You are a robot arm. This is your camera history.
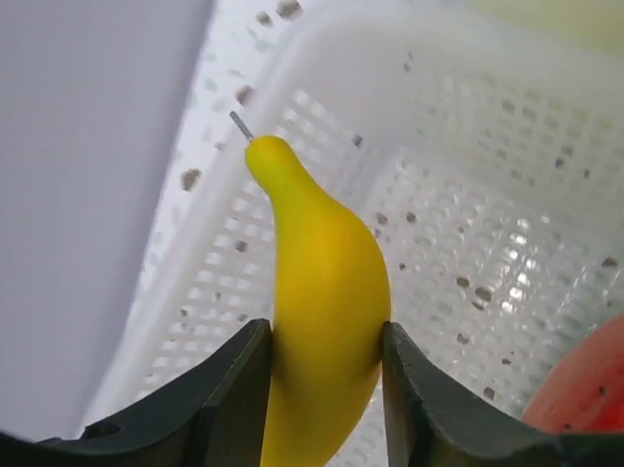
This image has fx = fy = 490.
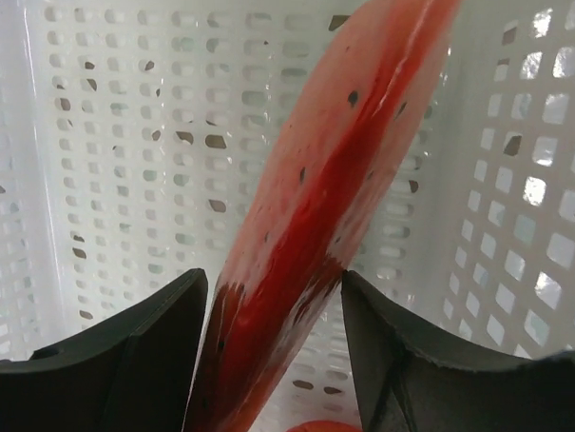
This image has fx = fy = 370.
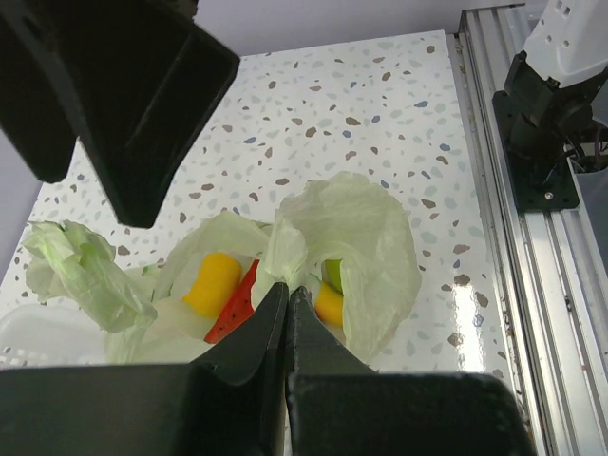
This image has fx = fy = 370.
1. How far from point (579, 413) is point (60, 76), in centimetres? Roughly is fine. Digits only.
48
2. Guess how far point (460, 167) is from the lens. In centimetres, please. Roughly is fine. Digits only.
51
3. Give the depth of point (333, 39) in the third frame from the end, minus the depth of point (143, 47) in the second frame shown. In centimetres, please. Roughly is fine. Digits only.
7
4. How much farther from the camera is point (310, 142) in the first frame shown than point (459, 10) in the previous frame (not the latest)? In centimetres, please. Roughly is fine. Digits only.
14
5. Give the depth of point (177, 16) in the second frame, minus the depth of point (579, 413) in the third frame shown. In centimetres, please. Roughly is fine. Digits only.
-21
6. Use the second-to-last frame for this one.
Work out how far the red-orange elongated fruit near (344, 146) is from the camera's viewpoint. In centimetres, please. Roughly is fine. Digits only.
8
